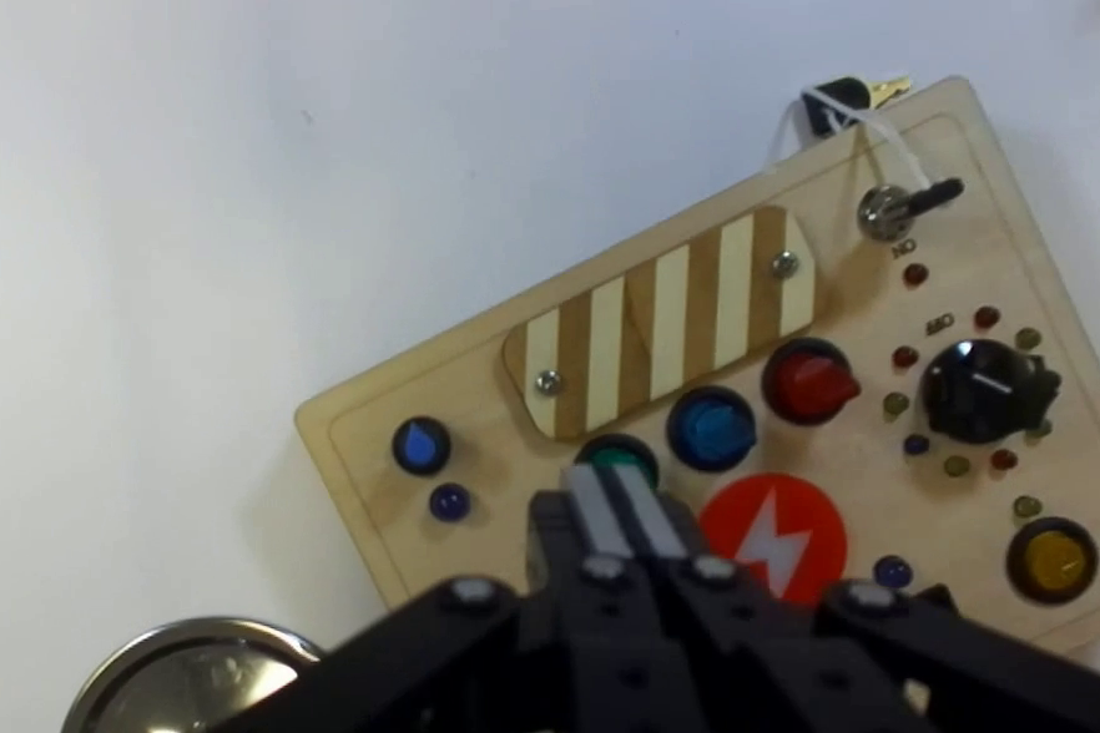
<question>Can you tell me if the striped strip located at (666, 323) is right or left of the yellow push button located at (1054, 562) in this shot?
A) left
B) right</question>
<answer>A)</answer>
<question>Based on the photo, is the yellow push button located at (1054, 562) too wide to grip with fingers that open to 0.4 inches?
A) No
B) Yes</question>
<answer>B)</answer>
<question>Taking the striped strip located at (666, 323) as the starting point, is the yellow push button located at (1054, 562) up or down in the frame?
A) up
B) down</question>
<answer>B)</answer>
